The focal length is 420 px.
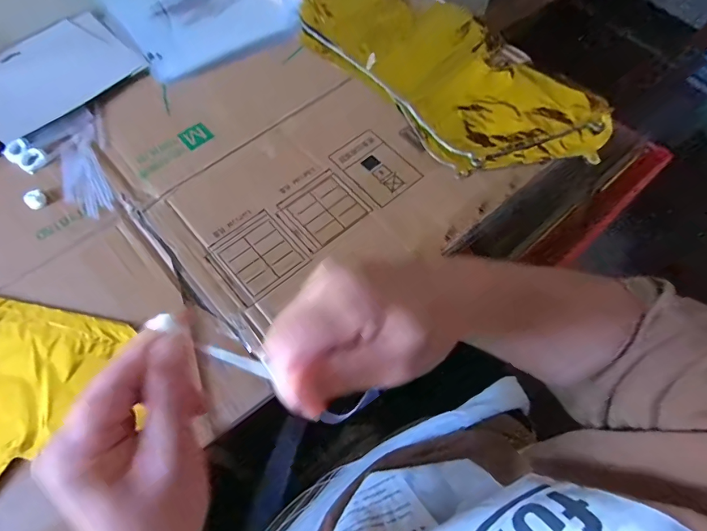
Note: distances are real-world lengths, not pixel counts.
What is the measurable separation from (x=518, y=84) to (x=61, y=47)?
0.61 metres

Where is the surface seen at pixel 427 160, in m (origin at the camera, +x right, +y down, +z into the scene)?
(0.080, -0.117, 0.494)

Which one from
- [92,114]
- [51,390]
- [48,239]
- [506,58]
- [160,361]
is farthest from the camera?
[506,58]

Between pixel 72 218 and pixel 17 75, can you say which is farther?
pixel 17 75

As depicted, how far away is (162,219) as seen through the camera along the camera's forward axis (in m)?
0.43

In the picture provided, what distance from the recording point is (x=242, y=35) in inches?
22.90

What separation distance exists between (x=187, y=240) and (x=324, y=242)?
5.60 inches

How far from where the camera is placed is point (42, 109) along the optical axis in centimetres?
47.8

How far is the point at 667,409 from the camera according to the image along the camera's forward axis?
0.806ft

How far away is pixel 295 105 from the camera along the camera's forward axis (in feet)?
1.72

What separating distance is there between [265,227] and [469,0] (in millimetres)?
708

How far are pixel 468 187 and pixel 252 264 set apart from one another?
252mm

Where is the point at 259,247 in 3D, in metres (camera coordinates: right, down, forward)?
(-0.100, -0.018, 0.425)

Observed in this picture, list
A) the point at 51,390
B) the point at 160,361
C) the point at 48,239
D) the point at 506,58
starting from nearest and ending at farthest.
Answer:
the point at 160,361, the point at 51,390, the point at 48,239, the point at 506,58

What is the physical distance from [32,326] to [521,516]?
421 millimetres

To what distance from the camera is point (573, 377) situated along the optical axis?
291 mm

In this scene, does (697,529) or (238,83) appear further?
(238,83)

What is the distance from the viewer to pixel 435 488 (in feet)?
1.18

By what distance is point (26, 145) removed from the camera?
456mm

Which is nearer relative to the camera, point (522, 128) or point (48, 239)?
point (48, 239)

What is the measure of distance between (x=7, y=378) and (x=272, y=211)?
290mm

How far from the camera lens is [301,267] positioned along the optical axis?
16.50 inches

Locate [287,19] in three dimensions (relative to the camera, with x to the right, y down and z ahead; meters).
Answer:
(-0.097, -0.340, 0.595)
